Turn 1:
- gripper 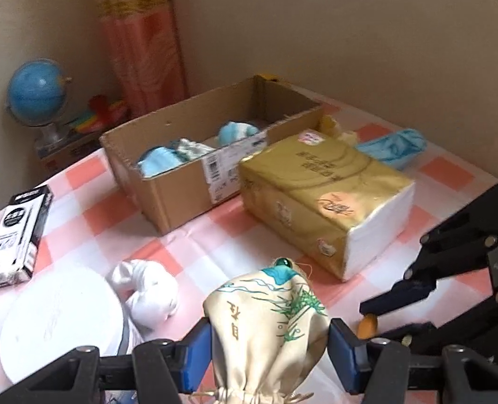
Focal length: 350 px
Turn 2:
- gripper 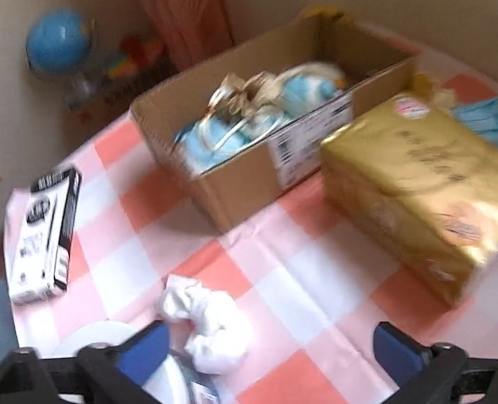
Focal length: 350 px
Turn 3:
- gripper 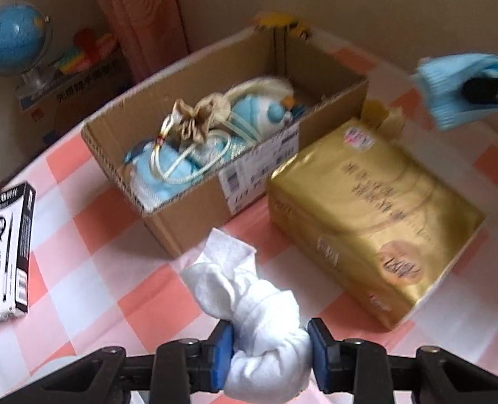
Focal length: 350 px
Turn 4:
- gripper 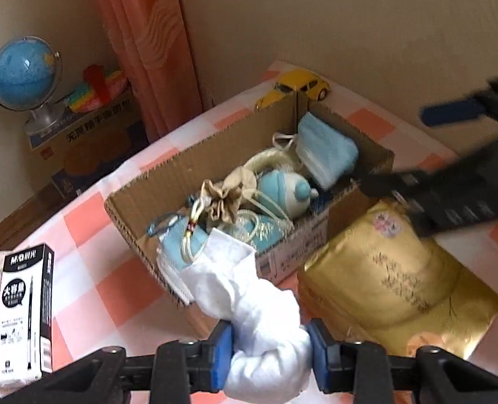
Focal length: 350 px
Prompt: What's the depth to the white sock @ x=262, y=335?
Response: 13 cm

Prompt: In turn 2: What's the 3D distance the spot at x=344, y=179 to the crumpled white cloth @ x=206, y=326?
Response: 13 cm

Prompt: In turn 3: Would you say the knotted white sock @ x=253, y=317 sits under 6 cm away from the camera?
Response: No

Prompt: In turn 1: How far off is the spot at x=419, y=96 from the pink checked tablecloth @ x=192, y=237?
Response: 35 cm

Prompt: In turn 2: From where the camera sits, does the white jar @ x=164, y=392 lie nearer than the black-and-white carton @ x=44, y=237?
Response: Yes

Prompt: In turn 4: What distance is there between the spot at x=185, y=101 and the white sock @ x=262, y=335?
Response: 83 cm

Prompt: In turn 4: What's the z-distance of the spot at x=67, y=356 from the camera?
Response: 28 cm

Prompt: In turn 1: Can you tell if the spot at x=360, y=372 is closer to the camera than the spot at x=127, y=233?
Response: Yes

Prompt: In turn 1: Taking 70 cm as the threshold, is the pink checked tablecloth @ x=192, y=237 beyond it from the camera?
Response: No

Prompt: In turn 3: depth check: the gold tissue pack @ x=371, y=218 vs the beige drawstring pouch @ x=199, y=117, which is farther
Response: The beige drawstring pouch

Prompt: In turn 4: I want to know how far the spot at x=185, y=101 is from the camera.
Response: 88 cm

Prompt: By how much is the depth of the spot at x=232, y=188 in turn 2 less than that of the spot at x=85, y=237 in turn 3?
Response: 7 cm

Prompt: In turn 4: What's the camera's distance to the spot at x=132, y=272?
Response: 33 cm

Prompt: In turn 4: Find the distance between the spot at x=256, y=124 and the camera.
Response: 36 cm

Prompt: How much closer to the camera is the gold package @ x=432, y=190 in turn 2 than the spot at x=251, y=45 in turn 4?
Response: 43 cm

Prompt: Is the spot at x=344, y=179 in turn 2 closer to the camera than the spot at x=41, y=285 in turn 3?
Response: Yes

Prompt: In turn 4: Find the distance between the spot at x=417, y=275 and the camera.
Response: 22 cm

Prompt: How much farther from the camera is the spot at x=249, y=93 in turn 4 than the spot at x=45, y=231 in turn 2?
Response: 19 cm

